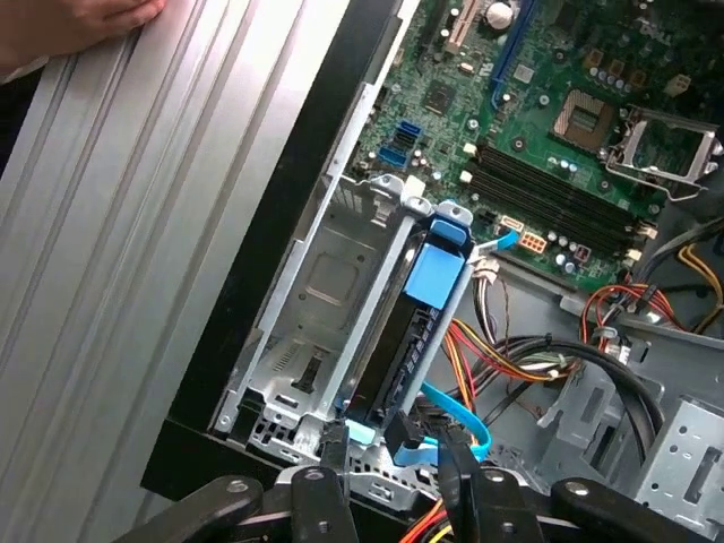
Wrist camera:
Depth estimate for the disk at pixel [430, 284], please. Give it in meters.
0.212 meters.
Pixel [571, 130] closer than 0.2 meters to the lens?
No.
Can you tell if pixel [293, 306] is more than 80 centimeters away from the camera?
No.
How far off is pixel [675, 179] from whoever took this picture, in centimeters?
32.6 centimeters.
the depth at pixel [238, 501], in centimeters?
9.5 centimeters.
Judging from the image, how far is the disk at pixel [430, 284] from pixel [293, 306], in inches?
7.0 inches.
